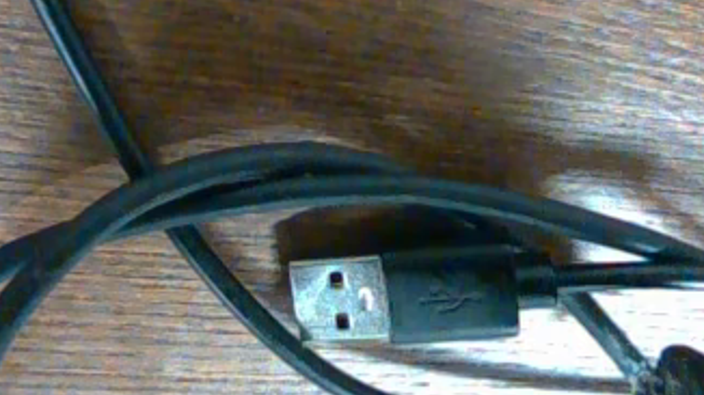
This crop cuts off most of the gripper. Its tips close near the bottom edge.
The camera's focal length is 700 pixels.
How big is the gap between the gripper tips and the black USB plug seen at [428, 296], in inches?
0.7in.
